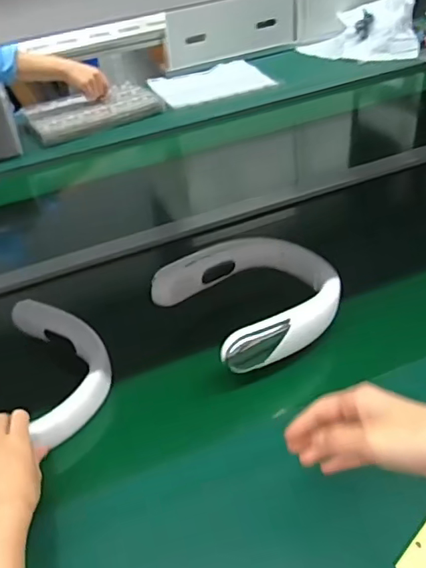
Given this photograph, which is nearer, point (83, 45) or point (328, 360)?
point (328, 360)

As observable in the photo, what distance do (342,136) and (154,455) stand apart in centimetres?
158.5

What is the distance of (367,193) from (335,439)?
1708mm

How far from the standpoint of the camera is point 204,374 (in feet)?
2.119

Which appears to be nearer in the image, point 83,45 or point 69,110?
point 69,110

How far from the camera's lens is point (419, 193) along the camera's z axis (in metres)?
1.839

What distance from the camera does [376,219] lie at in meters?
1.964

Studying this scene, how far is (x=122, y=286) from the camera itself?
1152mm

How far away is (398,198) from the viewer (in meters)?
1.883

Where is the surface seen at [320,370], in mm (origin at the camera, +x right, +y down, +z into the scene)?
(132, 108, 655)

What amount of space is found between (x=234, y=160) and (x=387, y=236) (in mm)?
634

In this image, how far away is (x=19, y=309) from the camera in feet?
2.276

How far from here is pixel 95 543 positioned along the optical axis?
468 millimetres

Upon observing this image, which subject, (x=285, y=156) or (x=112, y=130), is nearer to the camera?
(x=112, y=130)

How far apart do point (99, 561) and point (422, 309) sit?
0.612m

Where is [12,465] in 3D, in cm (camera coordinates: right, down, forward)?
(-18.2, 16.5, 46.0)

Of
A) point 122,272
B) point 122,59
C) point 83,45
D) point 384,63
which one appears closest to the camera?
point 122,272

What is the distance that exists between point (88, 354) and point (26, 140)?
0.916 metres

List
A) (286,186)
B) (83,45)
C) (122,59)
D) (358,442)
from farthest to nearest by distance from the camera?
1. (122,59)
2. (286,186)
3. (83,45)
4. (358,442)

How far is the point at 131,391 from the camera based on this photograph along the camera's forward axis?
2.058 feet

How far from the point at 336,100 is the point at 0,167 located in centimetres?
113.6

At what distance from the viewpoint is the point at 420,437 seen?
33.7 cm

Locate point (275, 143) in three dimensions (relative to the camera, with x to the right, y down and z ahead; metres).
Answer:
(0.210, -0.473, 1.804)
